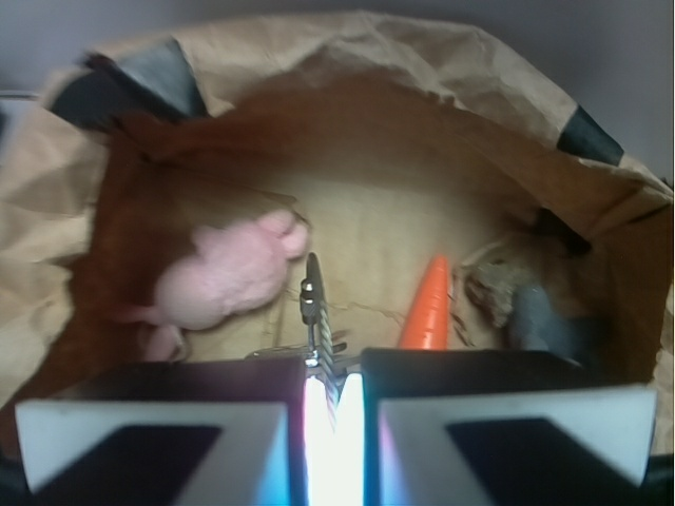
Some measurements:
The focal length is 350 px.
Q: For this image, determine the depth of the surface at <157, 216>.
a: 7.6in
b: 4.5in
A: a
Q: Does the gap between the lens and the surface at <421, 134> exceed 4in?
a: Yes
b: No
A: a
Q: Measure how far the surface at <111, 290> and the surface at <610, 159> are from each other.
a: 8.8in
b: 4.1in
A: a
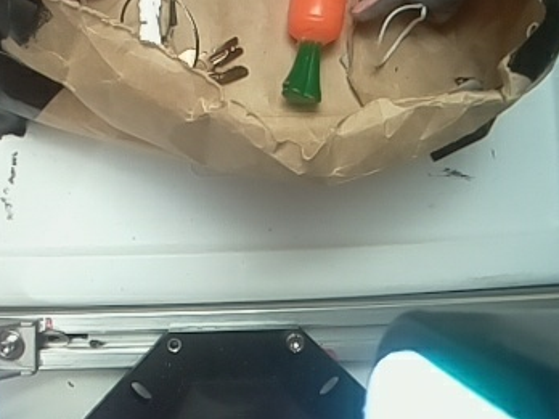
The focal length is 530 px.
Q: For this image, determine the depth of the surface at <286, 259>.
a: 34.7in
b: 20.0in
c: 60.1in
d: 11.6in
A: d
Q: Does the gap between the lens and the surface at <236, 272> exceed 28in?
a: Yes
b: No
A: b
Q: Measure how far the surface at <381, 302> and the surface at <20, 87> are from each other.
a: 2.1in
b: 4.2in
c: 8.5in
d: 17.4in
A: c
